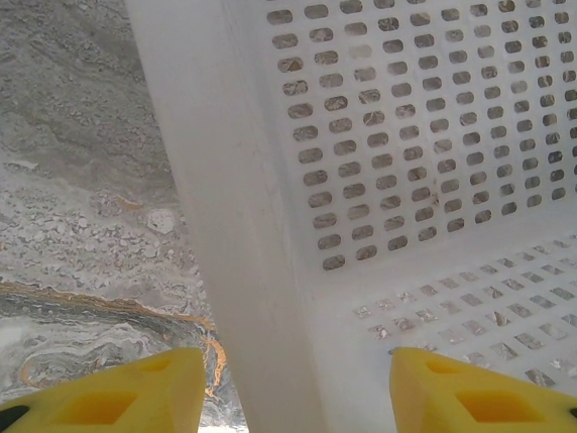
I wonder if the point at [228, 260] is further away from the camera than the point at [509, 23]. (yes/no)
no
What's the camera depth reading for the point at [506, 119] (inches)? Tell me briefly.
7.4 inches, roughly.
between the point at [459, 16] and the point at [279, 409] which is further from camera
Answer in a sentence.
The more distant is the point at [459, 16].
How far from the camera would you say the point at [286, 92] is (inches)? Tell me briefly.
6.4 inches or so.
